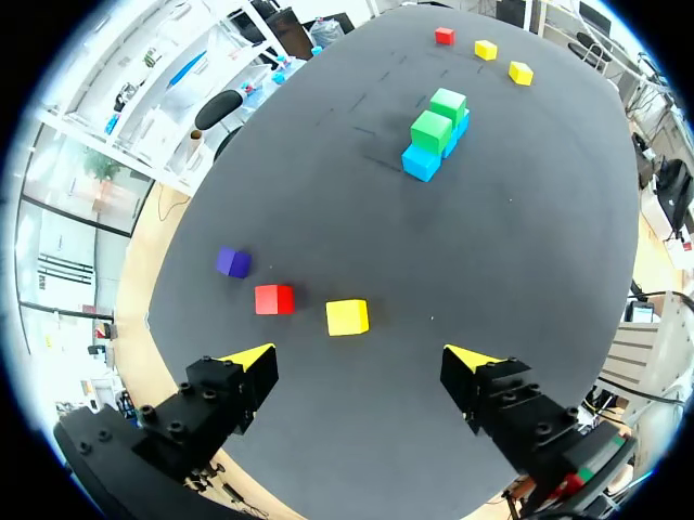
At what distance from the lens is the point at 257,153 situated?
30.6 cm

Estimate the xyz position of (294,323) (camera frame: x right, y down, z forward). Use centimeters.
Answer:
(-7.0, 6.4, 23.9)

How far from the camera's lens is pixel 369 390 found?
205 mm

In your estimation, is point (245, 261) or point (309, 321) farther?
point (245, 261)

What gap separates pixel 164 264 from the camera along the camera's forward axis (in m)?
0.337

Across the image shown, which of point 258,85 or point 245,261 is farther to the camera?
point 258,85

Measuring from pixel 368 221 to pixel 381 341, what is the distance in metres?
0.123

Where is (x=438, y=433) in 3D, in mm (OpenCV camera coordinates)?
(83, 174, 176)

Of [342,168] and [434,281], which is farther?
[342,168]

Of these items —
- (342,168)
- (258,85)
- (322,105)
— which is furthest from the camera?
(258,85)

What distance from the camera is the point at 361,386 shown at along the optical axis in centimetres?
20.8

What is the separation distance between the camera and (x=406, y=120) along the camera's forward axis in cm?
24.6

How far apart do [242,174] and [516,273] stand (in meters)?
0.388

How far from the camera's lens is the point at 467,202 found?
210mm

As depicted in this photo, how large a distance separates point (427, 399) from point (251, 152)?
417mm

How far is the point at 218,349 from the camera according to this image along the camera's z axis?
264 mm

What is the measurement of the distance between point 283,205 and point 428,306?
8.14 inches

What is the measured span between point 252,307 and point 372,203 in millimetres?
190

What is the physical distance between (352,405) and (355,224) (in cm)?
19.2

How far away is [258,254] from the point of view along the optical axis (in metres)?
0.268

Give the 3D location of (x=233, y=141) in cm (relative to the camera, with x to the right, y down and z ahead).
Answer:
(-23.1, -23.1, 33.4)

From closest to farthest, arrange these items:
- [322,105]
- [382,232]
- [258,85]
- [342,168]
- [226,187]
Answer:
[382,232] → [342,168] → [322,105] → [226,187] → [258,85]

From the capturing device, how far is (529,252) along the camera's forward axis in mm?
183
